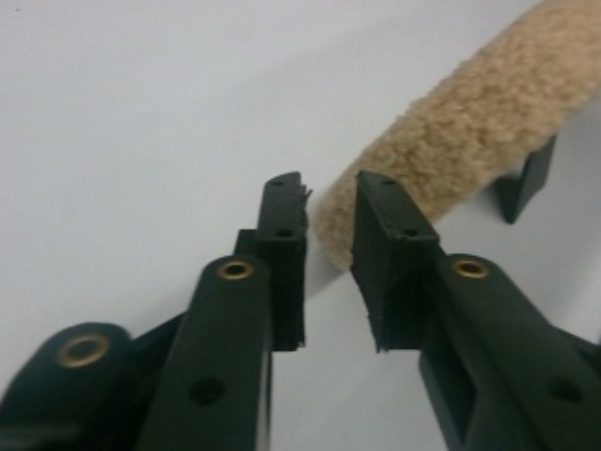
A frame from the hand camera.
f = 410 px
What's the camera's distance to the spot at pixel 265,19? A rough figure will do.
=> about 33 centimeters
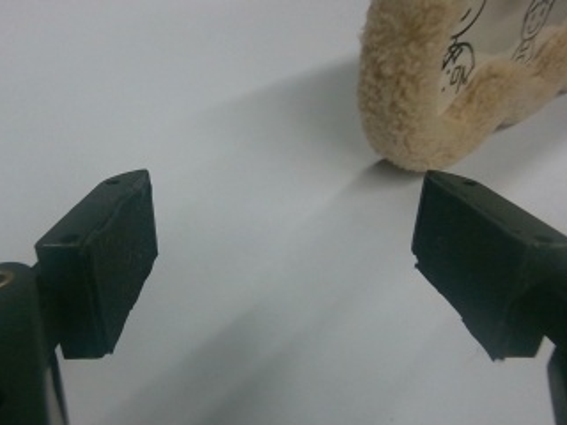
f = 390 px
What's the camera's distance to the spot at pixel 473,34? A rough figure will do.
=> about 20 centimeters
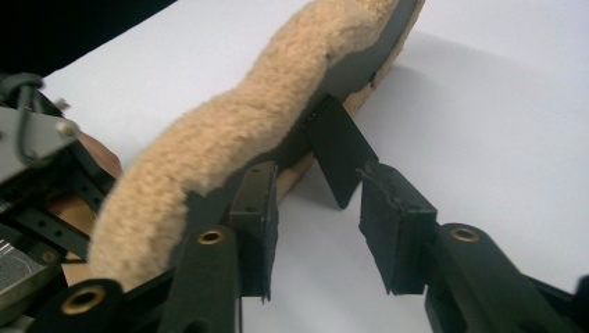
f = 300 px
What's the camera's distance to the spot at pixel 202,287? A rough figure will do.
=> about 6 centimeters
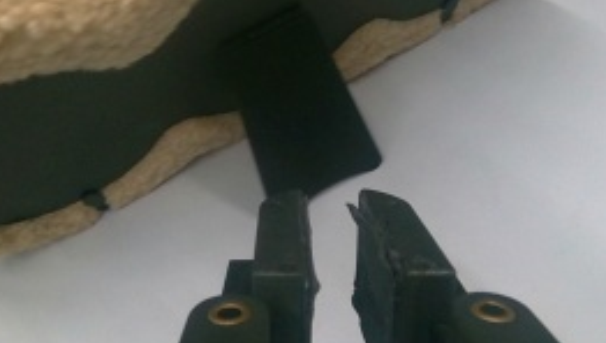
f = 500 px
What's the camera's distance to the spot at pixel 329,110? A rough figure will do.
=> about 20 centimeters
